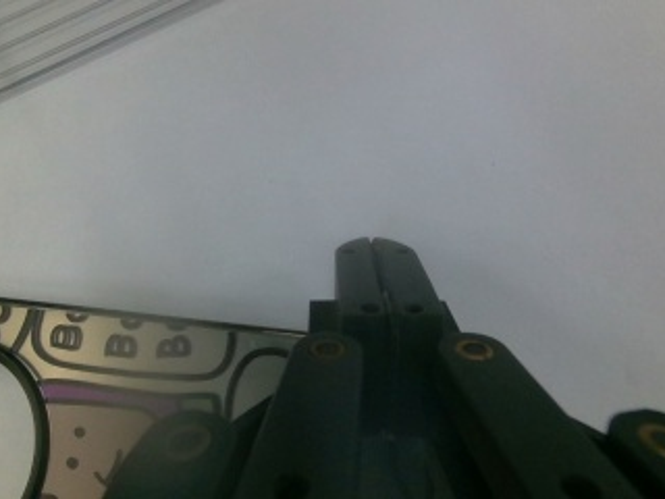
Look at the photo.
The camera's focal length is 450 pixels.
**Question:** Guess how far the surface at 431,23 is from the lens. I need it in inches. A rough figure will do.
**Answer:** 5

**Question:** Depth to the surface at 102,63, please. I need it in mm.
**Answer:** 142

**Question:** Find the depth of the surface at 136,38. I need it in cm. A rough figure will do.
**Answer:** 14

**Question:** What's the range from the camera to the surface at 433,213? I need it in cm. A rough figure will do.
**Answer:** 12

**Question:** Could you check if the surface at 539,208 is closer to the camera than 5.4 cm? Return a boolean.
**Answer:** False

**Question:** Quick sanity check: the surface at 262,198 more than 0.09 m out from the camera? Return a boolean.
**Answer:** True

